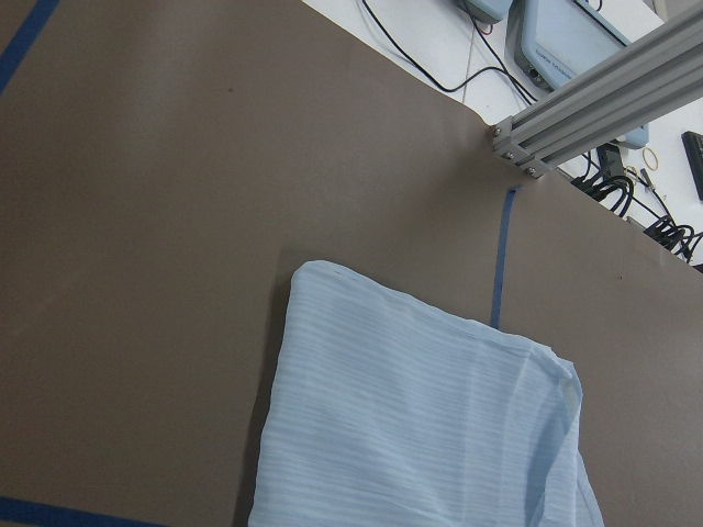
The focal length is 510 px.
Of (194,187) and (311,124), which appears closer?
(194,187)

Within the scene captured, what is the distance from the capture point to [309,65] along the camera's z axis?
16.28 inches

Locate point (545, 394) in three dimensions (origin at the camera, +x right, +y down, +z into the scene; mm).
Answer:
(174, 116, 461)

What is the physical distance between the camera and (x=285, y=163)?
378 mm

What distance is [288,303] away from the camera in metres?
0.346

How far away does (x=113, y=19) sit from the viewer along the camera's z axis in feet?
1.099

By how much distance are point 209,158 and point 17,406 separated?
0.605ft

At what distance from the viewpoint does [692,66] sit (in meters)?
0.376

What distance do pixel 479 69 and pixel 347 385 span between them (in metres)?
0.533

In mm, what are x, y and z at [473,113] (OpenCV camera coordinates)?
(121, -152, 506)

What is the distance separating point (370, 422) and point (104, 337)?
18.3 centimetres

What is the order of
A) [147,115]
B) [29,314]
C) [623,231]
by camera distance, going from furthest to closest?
[623,231] > [147,115] > [29,314]

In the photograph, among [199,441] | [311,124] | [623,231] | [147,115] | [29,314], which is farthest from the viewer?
[623,231]

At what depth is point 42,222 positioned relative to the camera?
28.3cm

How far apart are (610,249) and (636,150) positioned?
1.398ft

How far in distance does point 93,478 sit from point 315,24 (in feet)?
1.208

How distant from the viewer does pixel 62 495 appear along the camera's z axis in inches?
10.09

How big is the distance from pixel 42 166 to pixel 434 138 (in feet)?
1.036

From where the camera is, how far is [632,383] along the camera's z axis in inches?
21.22

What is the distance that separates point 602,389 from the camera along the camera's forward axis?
0.510 metres

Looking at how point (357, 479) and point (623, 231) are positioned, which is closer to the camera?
point (357, 479)

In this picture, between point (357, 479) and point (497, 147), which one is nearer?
point (357, 479)

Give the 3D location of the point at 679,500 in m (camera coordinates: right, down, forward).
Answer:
(0.344, 0.246, 0.533)
